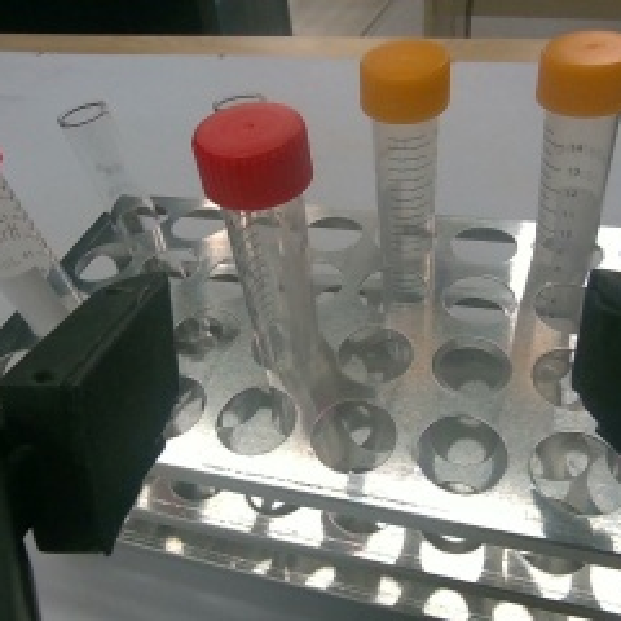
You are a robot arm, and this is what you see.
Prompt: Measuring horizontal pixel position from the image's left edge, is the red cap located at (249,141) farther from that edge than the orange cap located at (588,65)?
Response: no

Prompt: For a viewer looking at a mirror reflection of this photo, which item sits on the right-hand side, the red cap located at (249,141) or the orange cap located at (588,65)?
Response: the red cap

